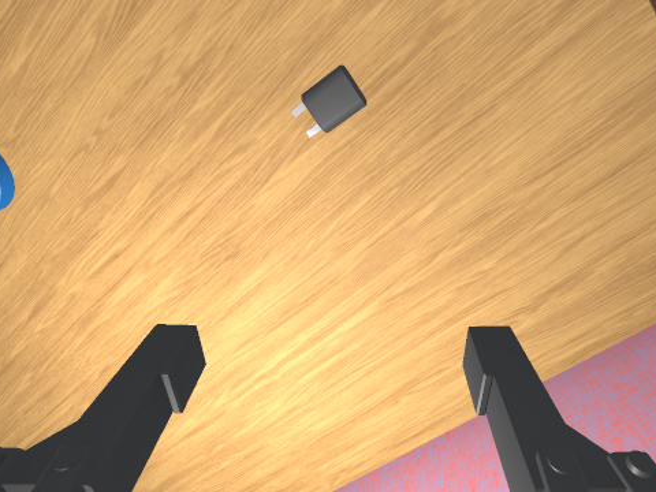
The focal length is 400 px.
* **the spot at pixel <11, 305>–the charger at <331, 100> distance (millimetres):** 482
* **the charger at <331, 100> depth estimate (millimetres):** 347
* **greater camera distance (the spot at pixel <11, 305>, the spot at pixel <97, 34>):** spot at pixel <11, 305>
